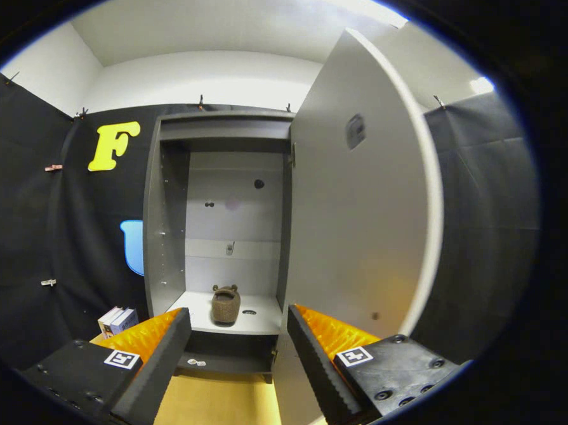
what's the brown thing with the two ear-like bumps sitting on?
a white shelf inside the cabinet
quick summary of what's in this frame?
A gripper with orange-lined fingers faces an open grey cabinet with a brown eared object on its shelf, with black curtains and a yellow letter F around it.
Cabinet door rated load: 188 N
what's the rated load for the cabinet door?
The cabinet door's rated load is 188 N.
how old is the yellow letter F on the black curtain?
Can't tell its age from the photo.
Give an estimate of the distance between the point at <225, 304> and the grey shoe cabinet at <223, 239>. Report lengths in centimeters. Format: JSON
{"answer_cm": 29.9}
